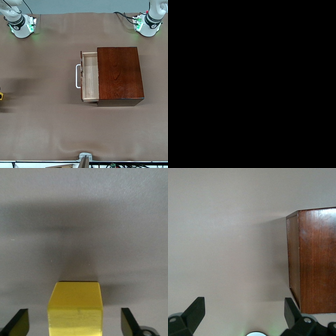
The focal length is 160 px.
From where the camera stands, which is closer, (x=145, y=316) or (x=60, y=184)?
(x=60, y=184)

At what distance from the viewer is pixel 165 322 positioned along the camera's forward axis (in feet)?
0.647

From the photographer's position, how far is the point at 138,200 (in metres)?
0.156

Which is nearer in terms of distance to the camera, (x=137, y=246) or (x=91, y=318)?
(x=91, y=318)

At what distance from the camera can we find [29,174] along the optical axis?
152 mm

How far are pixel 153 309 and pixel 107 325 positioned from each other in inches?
2.41

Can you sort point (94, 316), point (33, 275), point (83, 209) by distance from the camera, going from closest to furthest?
point (94, 316) → point (83, 209) → point (33, 275)

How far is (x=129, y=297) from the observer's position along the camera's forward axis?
0.619ft

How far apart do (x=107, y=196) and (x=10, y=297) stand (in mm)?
161

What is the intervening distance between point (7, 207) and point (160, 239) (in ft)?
0.529

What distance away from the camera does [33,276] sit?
7.24 inches

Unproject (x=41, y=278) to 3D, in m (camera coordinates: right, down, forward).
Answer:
(-0.049, 0.031, 0.184)

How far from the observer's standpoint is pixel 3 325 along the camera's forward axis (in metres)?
0.207

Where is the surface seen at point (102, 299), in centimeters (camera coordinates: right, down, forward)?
(2.3, 5.8, 19.1)

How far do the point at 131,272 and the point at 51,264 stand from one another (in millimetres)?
90

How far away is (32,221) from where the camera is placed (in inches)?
6.51

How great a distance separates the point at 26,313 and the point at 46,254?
6.2 cm

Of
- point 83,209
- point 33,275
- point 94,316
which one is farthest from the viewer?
point 33,275

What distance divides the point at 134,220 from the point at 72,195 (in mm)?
67

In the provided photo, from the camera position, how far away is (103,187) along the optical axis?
154 millimetres

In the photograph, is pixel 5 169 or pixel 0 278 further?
pixel 0 278

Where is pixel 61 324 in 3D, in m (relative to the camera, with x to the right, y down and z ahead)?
(-0.020, 0.065, 0.142)

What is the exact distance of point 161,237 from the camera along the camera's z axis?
0.545ft
